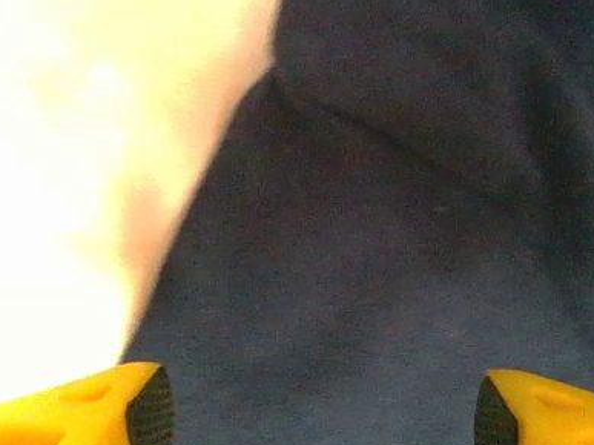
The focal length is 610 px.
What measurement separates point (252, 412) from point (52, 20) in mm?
83

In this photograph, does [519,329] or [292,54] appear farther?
[519,329]

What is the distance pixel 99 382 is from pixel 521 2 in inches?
3.64

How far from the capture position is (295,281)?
0.117 metres

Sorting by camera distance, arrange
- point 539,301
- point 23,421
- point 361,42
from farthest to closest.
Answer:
point 539,301
point 361,42
point 23,421

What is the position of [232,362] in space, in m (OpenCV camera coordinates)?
(-0.013, 0.028, 0.122)

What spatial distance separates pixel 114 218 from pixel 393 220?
5.2cm

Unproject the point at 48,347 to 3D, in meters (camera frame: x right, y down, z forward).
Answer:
(-0.047, 0.024, 0.119)

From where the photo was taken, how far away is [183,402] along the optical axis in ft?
0.410

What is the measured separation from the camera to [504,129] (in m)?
0.109

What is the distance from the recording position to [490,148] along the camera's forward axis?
4.32 inches

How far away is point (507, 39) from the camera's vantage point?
0.342 feet

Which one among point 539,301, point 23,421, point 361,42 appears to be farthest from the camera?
point 539,301

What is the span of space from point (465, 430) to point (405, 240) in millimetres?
47

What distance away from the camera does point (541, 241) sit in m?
0.119

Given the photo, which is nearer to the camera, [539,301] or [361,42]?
[361,42]

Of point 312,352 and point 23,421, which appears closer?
point 23,421

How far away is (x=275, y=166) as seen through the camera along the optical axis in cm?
11.0

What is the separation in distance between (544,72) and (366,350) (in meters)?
0.064

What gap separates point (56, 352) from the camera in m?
0.119

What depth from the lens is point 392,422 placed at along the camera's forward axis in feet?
0.426

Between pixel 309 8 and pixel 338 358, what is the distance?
0.068 meters

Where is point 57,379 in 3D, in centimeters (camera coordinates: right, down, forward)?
(-4.6, 3.0, 12.1)
